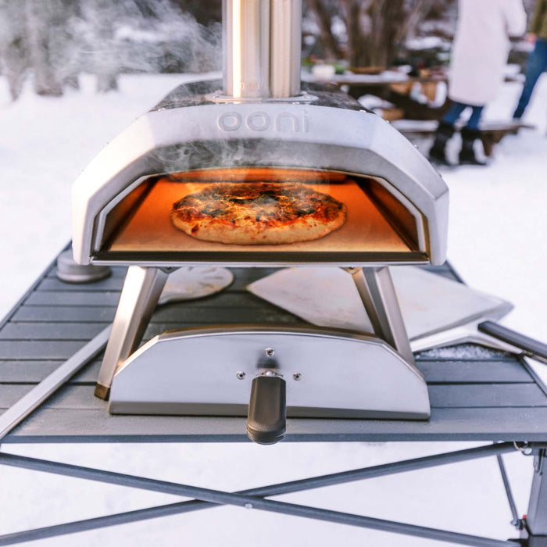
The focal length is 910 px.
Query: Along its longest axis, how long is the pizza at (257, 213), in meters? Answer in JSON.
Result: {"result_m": 0.213}
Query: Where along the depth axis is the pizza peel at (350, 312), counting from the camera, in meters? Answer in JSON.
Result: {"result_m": 1.294}
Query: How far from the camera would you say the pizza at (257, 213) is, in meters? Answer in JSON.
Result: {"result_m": 1.097}
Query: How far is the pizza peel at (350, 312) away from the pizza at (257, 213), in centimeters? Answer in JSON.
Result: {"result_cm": 26.8}
